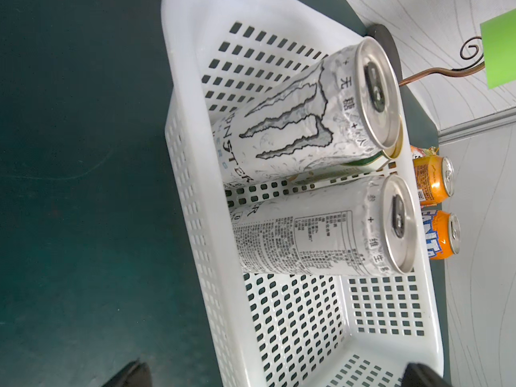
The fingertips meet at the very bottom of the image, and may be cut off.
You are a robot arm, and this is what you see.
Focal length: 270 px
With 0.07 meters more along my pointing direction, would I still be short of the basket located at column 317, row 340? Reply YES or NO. YES
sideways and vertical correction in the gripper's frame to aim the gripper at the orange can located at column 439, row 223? Shift 0.212 meters to the right and 0.068 meters down.
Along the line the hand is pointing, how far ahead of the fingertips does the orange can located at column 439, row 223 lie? 0.253 meters more.
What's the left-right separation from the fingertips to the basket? From here, 0.046 meters to the right.
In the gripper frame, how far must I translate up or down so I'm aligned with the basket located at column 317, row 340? In gripper coordinates, the vertical correction needed to align with the basket located at column 317, row 340 is 0.162 meters down.
